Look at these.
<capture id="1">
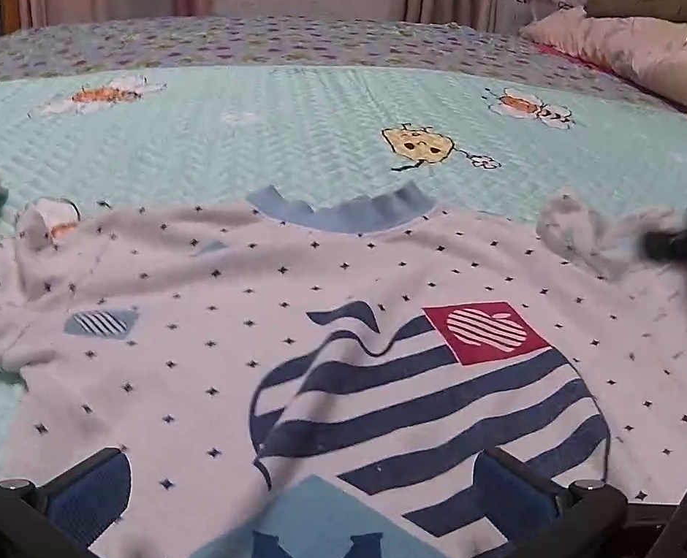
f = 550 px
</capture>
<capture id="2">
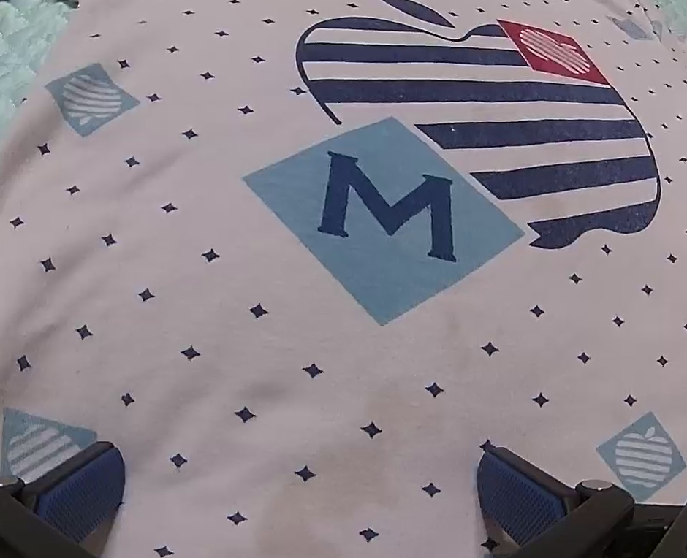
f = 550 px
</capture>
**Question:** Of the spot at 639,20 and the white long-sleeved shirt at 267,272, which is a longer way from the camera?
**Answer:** the spot at 639,20

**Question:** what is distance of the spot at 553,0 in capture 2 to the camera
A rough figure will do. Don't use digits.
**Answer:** thirty centimetres

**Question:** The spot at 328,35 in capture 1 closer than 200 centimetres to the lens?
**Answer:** yes

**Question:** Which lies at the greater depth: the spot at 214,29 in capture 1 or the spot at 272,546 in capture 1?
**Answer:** the spot at 214,29 in capture 1

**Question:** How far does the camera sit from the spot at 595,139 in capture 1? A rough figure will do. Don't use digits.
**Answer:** sixty-four centimetres

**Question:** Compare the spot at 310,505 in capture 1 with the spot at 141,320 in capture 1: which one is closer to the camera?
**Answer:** the spot at 310,505 in capture 1

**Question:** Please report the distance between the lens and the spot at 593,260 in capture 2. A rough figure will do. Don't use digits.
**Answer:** nineteen centimetres

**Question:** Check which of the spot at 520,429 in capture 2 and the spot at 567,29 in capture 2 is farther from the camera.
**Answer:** the spot at 567,29 in capture 2

